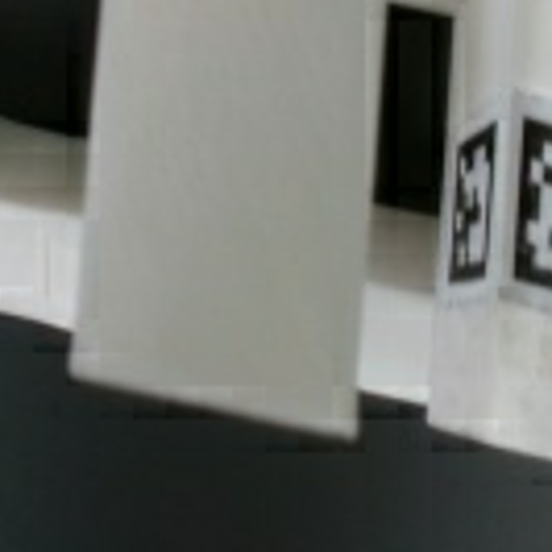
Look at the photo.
Operator: From where this photo was taken, how far away is pixel (412, 276)?
A: 0.30 m
B: 0.18 m
Robot: B
Operator: Can you tell how far pixel (122, 209) is from the camera?
A: 0.04 m
B: 0.08 m
Robot: B
Operator: In the actual world, pixel (276, 495) is how far from pixel (412, 276)?
A: 0.05 m
B: 0.08 m
Robot: B
Operator: ok so pixel (417, 321) and pixel (321, 487), which one is further away from the camera in this shot
A: pixel (321, 487)
B: pixel (417, 321)
Robot: A
Operator: From where this photo was taken, how far away is pixel (109, 429)?
A: 0.23 m
B: 0.48 m
C: 0.11 m
Robot: A
Operator: What's the depth to pixel (276, 495)?
A: 1.00 m
B: 0.38 m
C: 0.62 m
D: 0.24 m
Robot: D
